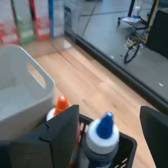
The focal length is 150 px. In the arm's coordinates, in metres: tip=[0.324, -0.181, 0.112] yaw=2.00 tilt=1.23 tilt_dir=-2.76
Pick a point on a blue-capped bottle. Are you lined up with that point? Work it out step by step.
Blue-capped bottle: at (101, 129)
Where the gripper would land if lowered straight down: (108, 123)
Error right in the picture ≈ -0.004 m
Error up in the picture ≈ 0.000 m
Picture right, in the arm's axes = (cos(yaw), sin(yaw)) = (cos(2.00), sin(2.00)) = (-0.416, 0.909)
Picture up, in the arm's axes = (-sin(yaw), cos(yaw)) = (-0.909, -0.416)
Move = error right × picture right + error up × picture up = -0.004 × (-0.416, 0.909) + 0.000 × (-0.909, -0.416) = (0.002, -0.004) m
New position = tip + move = (0.324, -0.181) + (0.002, -0.004) = (0.326, -0.185) m
Length of the move = √(0.002² + (-0.004)²) = 0.004 m
Lined up (within 0.02 m)? 0.004 < 0.02, so yes
